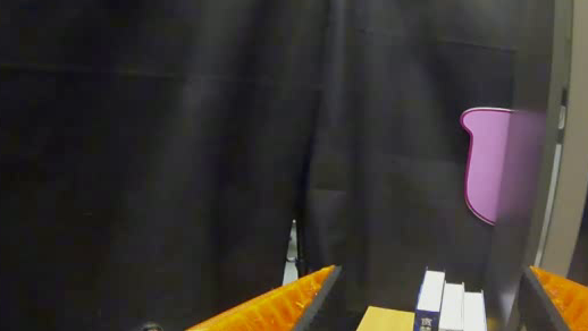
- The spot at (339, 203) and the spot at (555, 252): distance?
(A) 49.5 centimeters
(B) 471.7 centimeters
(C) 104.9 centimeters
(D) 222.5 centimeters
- A
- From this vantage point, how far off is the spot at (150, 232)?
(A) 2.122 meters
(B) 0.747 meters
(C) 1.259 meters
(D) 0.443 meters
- D
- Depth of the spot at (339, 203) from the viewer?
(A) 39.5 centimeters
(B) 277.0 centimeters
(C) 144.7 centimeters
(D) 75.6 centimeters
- D
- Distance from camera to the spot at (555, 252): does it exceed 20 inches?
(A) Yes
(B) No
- B
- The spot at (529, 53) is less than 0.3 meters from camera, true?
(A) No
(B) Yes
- A
